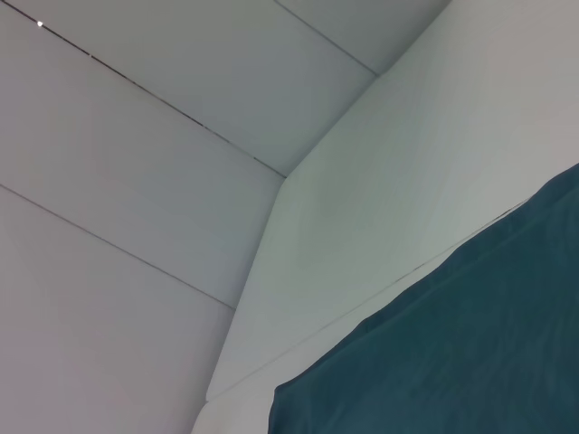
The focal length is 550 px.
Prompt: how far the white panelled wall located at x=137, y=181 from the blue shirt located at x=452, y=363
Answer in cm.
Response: 90.5

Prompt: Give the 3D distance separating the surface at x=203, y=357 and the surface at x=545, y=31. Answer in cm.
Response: 81.7

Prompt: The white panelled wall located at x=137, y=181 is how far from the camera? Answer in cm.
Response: 118.4

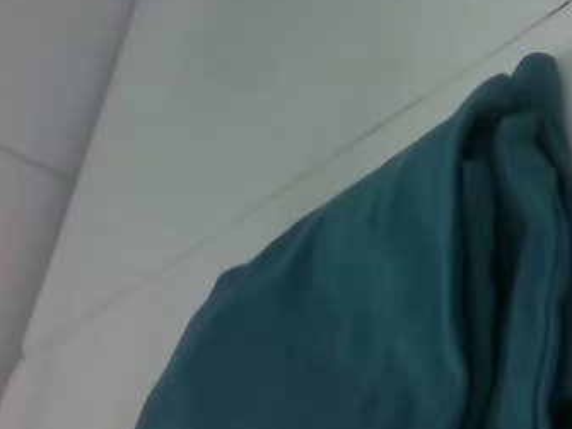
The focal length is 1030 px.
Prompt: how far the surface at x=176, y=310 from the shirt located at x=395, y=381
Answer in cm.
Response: 36.4

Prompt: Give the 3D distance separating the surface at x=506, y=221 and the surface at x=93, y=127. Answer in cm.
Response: 88.4

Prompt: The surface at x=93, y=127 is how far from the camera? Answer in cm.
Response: 120.3

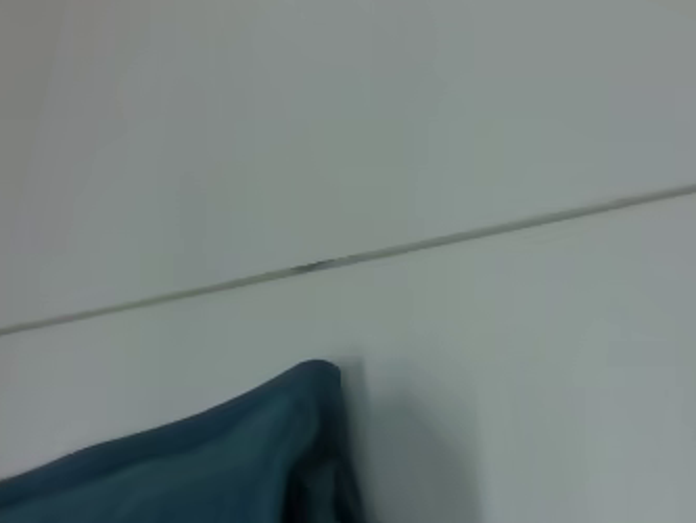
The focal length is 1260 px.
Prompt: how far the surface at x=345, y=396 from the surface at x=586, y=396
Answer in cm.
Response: 8.4

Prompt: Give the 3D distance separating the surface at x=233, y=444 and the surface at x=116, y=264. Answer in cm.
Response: 13.4

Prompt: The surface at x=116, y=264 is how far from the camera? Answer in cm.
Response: 51.2

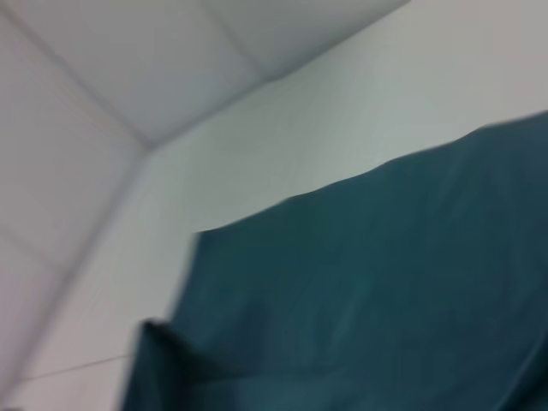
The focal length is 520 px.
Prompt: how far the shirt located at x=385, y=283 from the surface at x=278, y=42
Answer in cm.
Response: 64.7

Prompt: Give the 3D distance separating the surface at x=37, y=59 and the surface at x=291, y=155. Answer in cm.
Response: 66.2

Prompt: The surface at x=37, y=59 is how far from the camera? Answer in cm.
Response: 109.2

